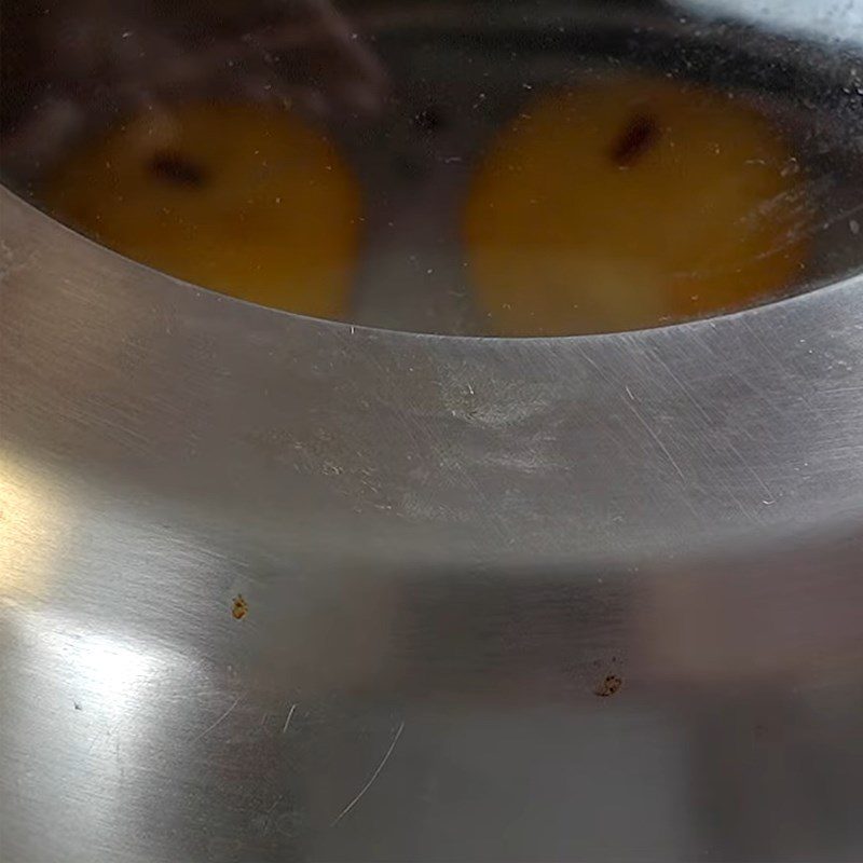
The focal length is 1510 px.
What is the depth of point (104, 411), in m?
0.299
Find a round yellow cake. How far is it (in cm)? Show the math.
Pixel: (632, 210)
Endpoints: (464, 236), (800, 185)
Span in pixels = √((800 - 464)² + (236 - 185)²) = 340 px
Physical span ≈ 7.0 cm
Distance = focal length · physical span / span in pixels = 1510 · 7.0 / 340 = 31.1 cm
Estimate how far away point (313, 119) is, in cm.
30.6
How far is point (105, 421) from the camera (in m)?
0.299
